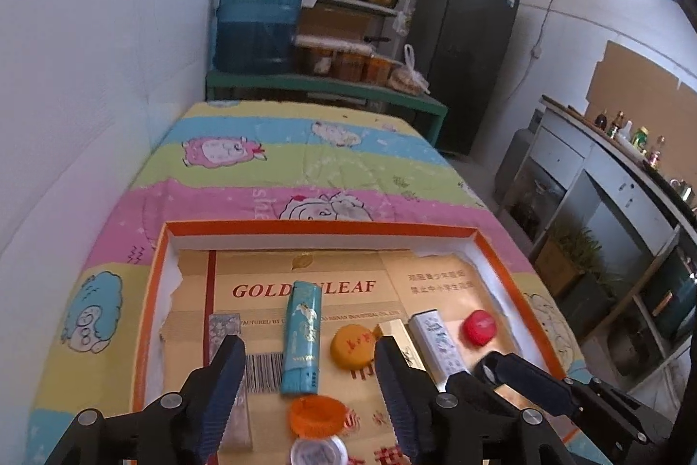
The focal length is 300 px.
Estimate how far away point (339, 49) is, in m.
0.787
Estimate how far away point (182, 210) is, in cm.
27.7
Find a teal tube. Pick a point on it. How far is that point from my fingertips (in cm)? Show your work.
Where the fingertips would meet: pixel (311, 342), depth ~ 13.1 cm
Teal tube: pixel (305, 303), depth ~ 20.1 cm
Forward = object depth - fingertip depth = 20.1 - 13.1 = 7.0 cm
Right of the fingertips ~ -0.4 cm
Down from the fingertips ~ -0.9 cm
Straight-line distance = sqrt(forward**2 + right**2 + down**2) = sqrt(7.0**2 + (-0.4)**2 + (-0.9)**2) = 7.1 cm
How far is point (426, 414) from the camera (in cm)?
7.3
